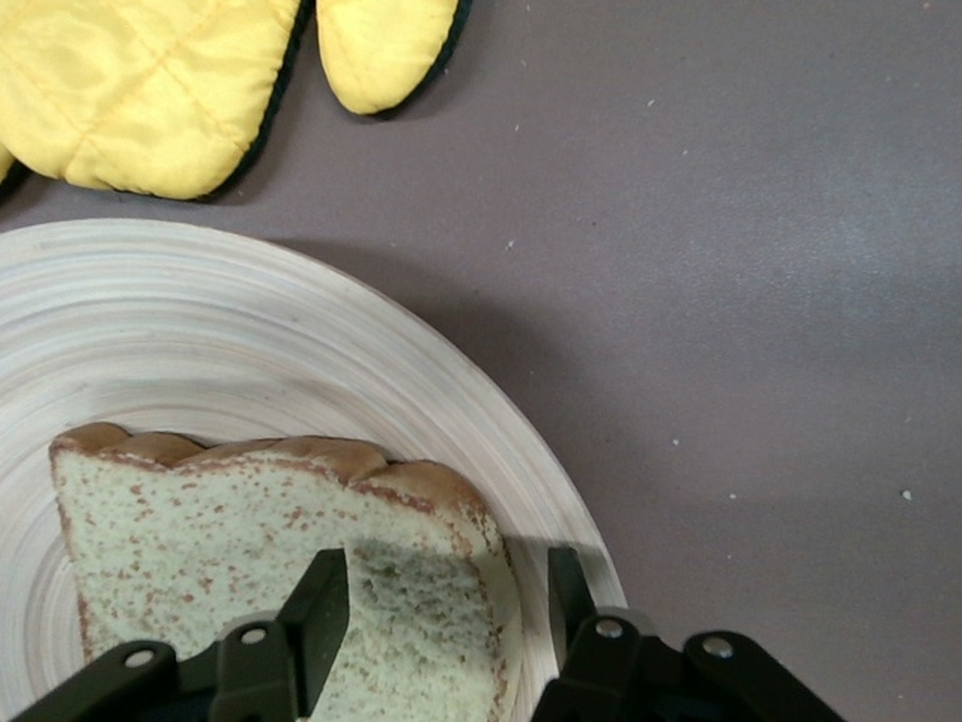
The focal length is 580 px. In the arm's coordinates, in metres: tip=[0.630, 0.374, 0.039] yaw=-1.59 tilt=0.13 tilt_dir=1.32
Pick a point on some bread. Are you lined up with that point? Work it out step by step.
Bread: pixel (191, 537)
Where the gripper would land: (446, 575)
Gap right in the picture ≈ -0.073 m
Gap up in the picture ≈ 0.010 m
Picture right, in the arm's axes = (cos(yaw), sin(yaw)) = (cos(-1.59), sin(-1.59)) = (-0.019, -1.000)
Picture up, in the arm's axes = (-sin(yaw), cos(yaw)) = (1.000, -0.019)
Move = gap right × picture right + gap up × picture up = -0.073 × (-0.019, -1.000) + 0.010 × (1.000, -0.019) = (0.011, 0.073) m
Goal = tip + move = (0.630, 0.374) + (0.011, 0.073) = (0.641, 0.447) m
Distance to move = √(0.011² + 0.073²) = 0.074 m
Lined up (within 0.02 m)? 0.074 ≥ 0.02, so no
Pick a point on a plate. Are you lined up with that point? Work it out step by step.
Plate: pixel (208, 334)
Where the gripper would land: (446, 575)
Gap right in the picture ≈ -0.071 m
Gap up in the picture ≈ 0.068 m
Picture right, in the arm's axes = (cos(yaw), sin(yaw)) = (cos(-1.59), sin(-1.59)) = (-0.019, -1.000)
Picture up, in the arm's axes = (-sin(yaw), cos(yaw)) = (1.000, -0.019)
Move = gap right × picture right + gap up × picture up = -0.071 × (-0.019, -1.000) + 0.068 × (1.000, -0.019) = (0.069, 0.070) m
Goal = tip + move = (0.630, 0.374) + (0.069, 0.070) = (0.699, 0.444) m
Distance to move = √(0.069² + 0.070²) = 0.098 m
Lined up (within 0.02 m)? 0.098 ≥ 0.02, so no
